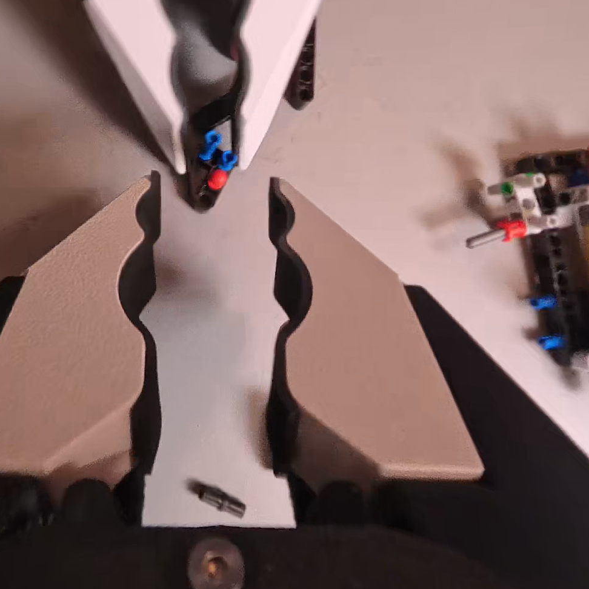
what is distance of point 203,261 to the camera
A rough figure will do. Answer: 18 centimetres
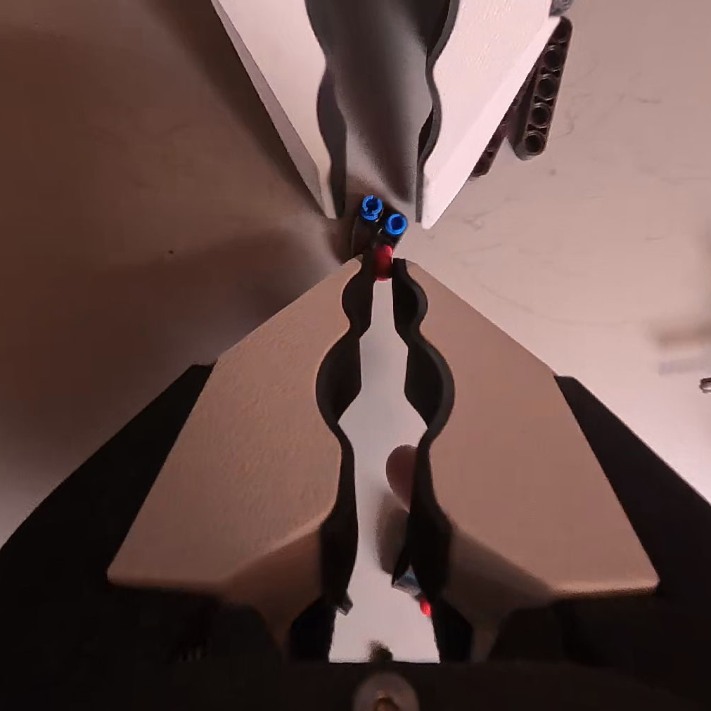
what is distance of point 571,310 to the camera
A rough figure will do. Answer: 17 centimetres
